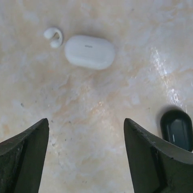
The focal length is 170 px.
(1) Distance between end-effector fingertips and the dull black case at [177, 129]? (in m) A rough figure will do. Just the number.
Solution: 0.14
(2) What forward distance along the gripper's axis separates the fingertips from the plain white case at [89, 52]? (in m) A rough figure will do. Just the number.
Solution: 0.11
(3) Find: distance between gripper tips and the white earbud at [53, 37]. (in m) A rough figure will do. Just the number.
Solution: 0.15
